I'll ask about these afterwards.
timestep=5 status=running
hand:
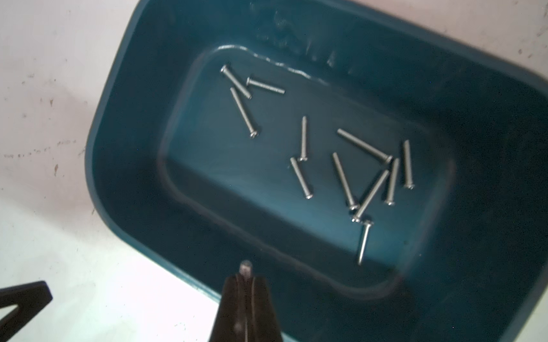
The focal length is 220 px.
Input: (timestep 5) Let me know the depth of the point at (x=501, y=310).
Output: about 12cm
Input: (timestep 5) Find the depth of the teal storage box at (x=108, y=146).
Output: about 14cm
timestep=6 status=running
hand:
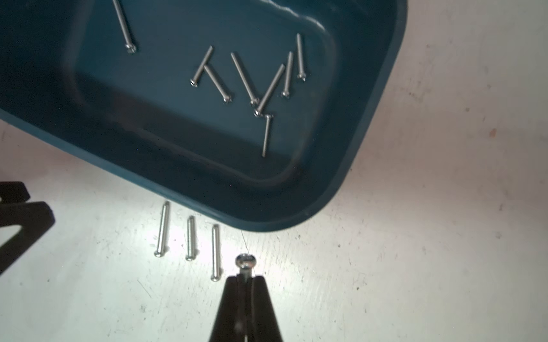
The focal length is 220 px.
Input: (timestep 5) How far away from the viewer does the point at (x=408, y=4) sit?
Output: about 18cm
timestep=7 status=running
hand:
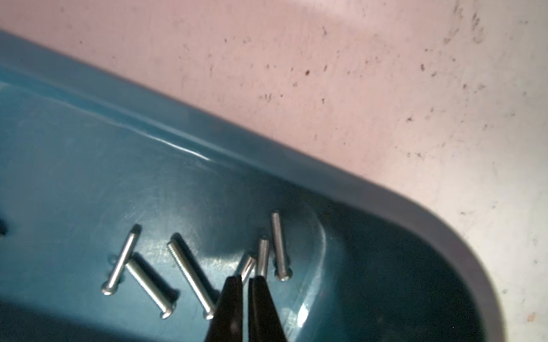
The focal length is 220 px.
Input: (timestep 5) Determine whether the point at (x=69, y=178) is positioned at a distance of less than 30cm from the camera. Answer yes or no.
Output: yes
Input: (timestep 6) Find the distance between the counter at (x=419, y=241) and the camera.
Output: about 20cm
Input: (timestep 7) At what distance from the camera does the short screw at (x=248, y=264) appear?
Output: about 11cm
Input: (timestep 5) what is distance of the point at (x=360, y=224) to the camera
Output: about 18cm
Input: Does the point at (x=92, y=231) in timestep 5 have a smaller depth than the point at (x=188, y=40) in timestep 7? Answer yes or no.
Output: no
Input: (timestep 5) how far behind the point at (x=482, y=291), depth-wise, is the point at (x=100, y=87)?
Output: about 6cm
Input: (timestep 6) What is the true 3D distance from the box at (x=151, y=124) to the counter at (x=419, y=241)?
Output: about 25cm
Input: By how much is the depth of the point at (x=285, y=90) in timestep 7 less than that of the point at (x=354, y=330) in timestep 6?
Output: 10cm
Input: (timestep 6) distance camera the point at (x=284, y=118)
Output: about 18cm
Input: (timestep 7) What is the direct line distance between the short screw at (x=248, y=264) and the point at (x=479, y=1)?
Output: about 16cm
